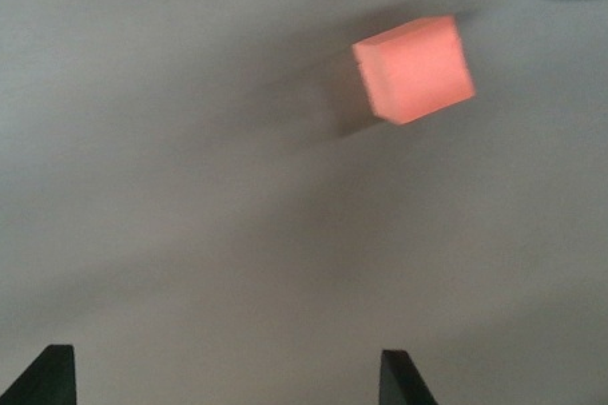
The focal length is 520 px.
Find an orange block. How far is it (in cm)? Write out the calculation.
Pixel: (414, 75)
Edge pixels: (364, 86), (462, 54)
Span in the image = √((462 − 364)² + (86 − 54)²) = 103 px
Physical span ≈ 7.9 cm
Distance = focal length × physical span ÷ span in the image = 520 × 7.9 ÷ 103 = 39.9 cm
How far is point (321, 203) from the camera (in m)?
0.455
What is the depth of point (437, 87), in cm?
37.7
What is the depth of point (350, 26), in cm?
41.8
